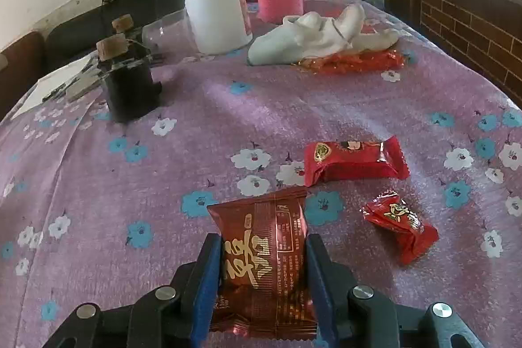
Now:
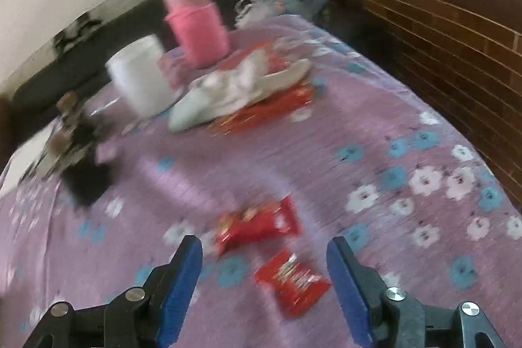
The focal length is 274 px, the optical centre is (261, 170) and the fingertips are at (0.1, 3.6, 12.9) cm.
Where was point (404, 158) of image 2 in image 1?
[493, 133]
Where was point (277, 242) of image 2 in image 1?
[379, 183]
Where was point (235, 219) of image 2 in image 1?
[335, 147]
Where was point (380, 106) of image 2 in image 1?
[469, 85]
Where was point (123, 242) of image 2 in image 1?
[170, 163]
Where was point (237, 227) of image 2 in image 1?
[337, 157]
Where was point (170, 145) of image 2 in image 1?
[245, 74]
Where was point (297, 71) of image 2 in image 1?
[388, 37]
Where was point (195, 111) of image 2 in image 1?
[282, 45]
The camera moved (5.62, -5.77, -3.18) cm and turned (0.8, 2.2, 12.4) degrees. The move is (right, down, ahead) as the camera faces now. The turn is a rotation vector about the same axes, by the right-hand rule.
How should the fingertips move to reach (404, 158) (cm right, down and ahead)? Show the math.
Same point in image 1: (493, 133)
Lens distortion: too large to triangulate
Estimated depth ≈ 20.1 cm
Right of the camera ≈ 11.6 cm
Down from the camera ≈ -0.9 cm
Offset = (right, down, depth) - fingertips = (11.6, -0.9, 20.1) - (0.1, 3.6, 12.9) = (11.5, -4.5, 7.2) cm
Is that point where the fingertips would close? no
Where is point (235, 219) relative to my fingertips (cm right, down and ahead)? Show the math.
Same point in image 1: (335, 147)
Lens distortion: small
With the camera's turn undone = (335, 147) rotated by (-0.8, -2.2, -12.4) degrees = (318, 137)
Shift in x = 318 - 235 = 83 px
Pixels from centre = 318 - 261 = 57 px
Depth = (focal length × move right - pixels from centre × move ahead) / shift = (274 × 5.62 - 57 × (-3.18)) / 83 = (1539.88 - (-181.26)) / 83 = 1721.14 / 83 = 20.7 cm
Right of the camera = (x - centre x) × depth / focal length = (235 - 261) × 20.7 / 274 = -2.0 cm
Down from the camera = (y - centre y) × depth / focal length = (219 - 170) × 20.7 / 274 = 3.7 cm
Offset = (right, down, depth) - fingertips = (-2.0, 3.7, 20.7) - (0.1, 3.6, 12.9) = (-2.1, 0.1, 7.8) cm
Is that point where the fingertips would close? no
